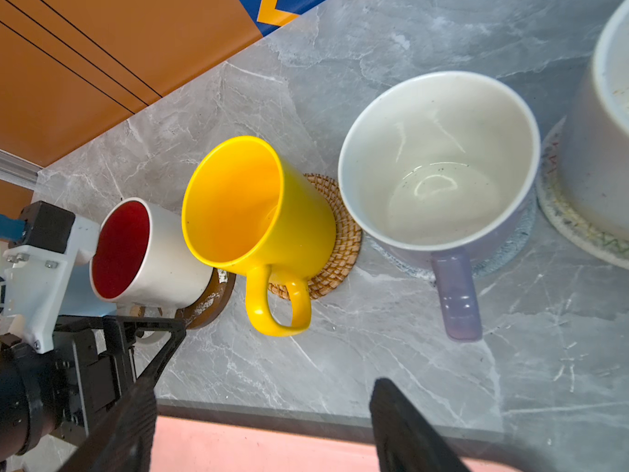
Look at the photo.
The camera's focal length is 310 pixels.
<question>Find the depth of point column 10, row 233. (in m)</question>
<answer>0.180m</answer>
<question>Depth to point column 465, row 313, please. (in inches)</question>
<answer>6.0in</answer>
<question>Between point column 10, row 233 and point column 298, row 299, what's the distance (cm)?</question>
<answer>20.2cm</answer>
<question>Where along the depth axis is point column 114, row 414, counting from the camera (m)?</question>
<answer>0.073m</answer>
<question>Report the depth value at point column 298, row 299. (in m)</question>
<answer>0.232m</answer>
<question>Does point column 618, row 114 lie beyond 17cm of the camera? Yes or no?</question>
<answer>no</answer>
